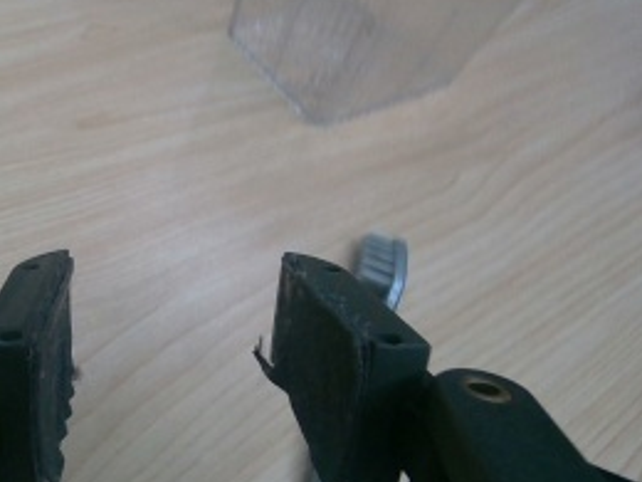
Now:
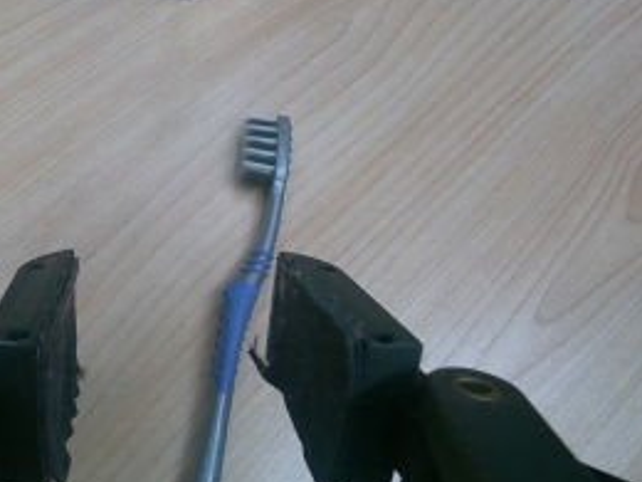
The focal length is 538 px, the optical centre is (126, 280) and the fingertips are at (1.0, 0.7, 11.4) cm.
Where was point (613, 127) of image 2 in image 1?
out of view
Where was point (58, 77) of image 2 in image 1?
[194, 160]
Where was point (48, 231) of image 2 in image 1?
[167, 288]
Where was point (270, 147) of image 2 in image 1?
[388, 262]
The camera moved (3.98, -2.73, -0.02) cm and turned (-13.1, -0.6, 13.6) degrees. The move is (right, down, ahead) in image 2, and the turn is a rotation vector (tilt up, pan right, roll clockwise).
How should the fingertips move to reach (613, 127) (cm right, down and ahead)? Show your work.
Same point in image 1: out of view, so can't triangulate
Estimated depth ≈ 21.1 cm
Right of the camera ≈ 19.3 cm
Down from the camera ≈ -6.0 cm
From the fingertips = (right, down, depth) − fingertips = (19.3, -6.0, 21.1) − (1.0, 0.7, 11.4) = (18.3, -6.7, 9.7) cm
Is that point where the fingertips would close? no
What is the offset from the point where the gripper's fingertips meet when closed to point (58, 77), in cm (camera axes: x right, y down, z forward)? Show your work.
Same point in image 1: (194, 160)
Lens distortion: small
Corrected for the turn = (194, 160) rotated by (13.1, 0.6, -13.6) degrees = (158, 7)
Shift in x = 158 − 58 = 100 px
Pixels from centre = 158 − 126 = 32 px
Depth = (focal length × move right − pixels from centre × move ahead) ÷ shift = (538 × 3.98 − 32 × (-0.02)) ÷ 100 = (2141.24 − (-0.64)) ÷ 100 = 2141.88 ÷ 100 = 21.4 cm
Right of the camera = (x − centre x) × depth ÷ focal length = (58 − 126) × 21.4 ÷ 538 = -2.7 cm
Down from the camera = (y − centre y) × depth ÷ focal length = (77 − 280) × 21.4 ÷ 538 = -8.1 cm
From the fingertips = (right, down, depth) − fingertips = (-2.7, -8.1, 21.4) − (1.0, 0.7, 11.4) = (-3.7, -8.8, 10.0) cm
Is that point where the fingertips would close? no
